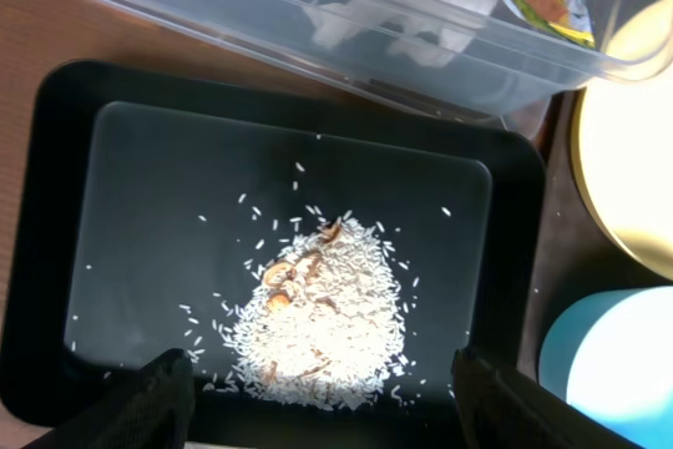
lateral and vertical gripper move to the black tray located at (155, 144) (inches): 4 left, 0 up
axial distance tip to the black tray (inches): 7
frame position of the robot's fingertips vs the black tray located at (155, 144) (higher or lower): lower
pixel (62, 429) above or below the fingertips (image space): below
